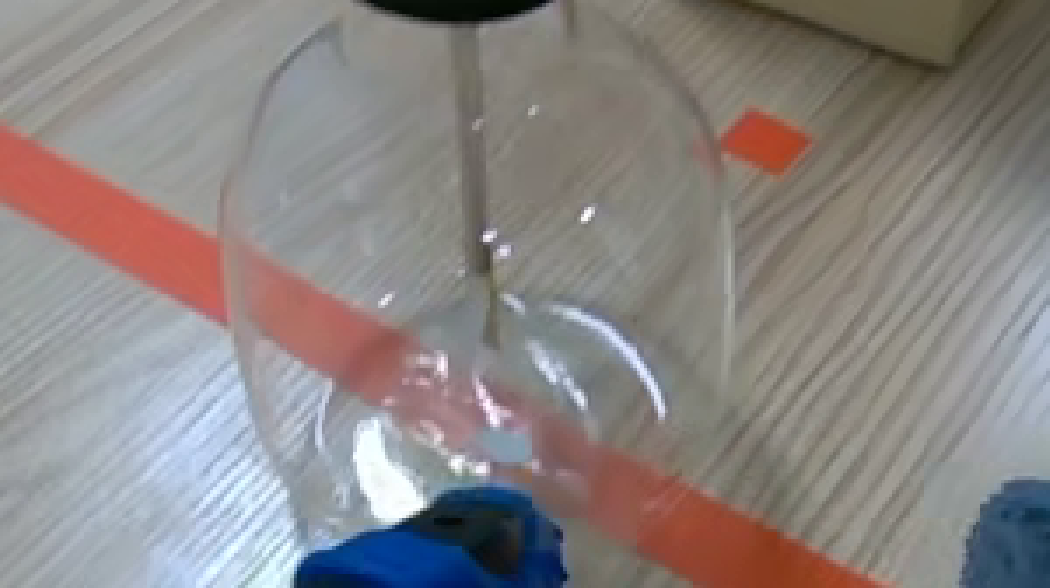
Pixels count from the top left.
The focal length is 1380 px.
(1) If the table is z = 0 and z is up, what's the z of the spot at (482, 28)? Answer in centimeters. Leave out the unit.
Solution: 11.0
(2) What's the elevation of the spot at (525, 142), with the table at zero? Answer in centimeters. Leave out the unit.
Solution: 9.0
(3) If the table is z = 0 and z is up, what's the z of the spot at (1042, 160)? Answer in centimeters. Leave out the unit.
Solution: 0.0
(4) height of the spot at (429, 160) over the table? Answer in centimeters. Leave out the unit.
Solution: 9.1
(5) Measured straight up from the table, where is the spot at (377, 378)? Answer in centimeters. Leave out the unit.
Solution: 5.5
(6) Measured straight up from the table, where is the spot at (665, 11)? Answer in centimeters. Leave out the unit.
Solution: 0.0
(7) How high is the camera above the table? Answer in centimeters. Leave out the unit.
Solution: 23.0
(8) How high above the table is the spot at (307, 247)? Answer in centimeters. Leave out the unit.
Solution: 7.8
